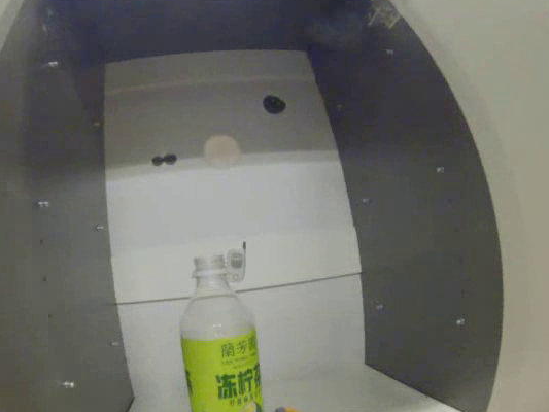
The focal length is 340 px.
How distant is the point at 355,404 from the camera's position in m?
0.345

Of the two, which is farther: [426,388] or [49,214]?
[426,388]

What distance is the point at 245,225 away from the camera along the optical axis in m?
0.481

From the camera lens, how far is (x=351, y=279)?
1.654 ft

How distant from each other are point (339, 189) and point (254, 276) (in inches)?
8.29

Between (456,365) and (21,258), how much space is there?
0.418m

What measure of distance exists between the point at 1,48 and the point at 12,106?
5.8 cm

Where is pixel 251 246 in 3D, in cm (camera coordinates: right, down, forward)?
(-3.2, 6.7, 47.6)

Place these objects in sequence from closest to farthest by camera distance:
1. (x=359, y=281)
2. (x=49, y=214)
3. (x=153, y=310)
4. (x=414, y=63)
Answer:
(x=49, y=214) < (x=414, y=63) < (x=153, y=310) < (x=359, y=281)

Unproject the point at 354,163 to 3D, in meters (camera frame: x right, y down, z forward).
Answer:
(0.126, -0.076, 0.500)

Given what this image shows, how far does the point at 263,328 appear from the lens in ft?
1.488

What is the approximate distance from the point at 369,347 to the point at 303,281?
17.0cm

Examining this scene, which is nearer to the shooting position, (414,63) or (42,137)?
(42,137)

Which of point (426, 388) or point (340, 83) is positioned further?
point (340, 83)

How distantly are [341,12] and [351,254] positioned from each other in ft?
1.401

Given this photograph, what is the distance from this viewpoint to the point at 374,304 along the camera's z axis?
46.6 centimetres

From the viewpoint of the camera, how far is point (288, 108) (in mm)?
552

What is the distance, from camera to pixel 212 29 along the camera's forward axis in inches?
18.56

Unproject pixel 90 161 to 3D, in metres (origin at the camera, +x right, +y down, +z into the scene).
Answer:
(-0.237, -0.074, 0.381)

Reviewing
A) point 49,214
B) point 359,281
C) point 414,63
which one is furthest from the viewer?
point 359,281

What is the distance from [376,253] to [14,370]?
1.494ft

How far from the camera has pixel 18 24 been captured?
0.179 meters

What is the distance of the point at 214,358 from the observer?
229 mm
